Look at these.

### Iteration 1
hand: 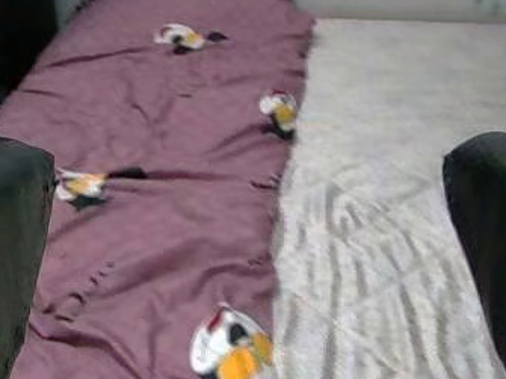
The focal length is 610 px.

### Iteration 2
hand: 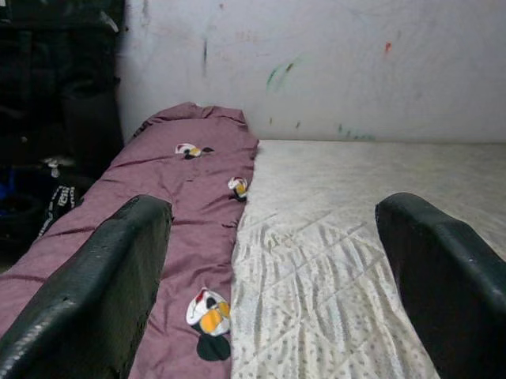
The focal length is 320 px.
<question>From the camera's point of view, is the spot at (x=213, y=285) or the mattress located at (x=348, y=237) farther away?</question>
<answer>the mattress located at (x=348, y=237)</answer>
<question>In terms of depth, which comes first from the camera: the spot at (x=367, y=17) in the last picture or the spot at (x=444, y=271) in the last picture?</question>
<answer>the spot at (x=444, y=271) in the last picture</answer>
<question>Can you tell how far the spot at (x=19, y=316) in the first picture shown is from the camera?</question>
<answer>approx. 87 millimetres</answer>
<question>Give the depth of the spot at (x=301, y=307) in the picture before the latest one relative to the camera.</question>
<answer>approx. 600 millimetres</answer>
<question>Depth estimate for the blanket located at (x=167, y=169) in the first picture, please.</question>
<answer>approx. 750 millimetres</answer>
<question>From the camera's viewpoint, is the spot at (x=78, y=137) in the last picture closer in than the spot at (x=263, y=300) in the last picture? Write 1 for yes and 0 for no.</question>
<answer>0</answer>
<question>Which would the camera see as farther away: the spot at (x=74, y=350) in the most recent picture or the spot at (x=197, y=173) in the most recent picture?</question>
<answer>the spot at (x=197, y=173) in the most recent picture</answer>
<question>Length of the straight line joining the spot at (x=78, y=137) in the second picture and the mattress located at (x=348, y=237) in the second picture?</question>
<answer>approx. 905 millimetres</answer>
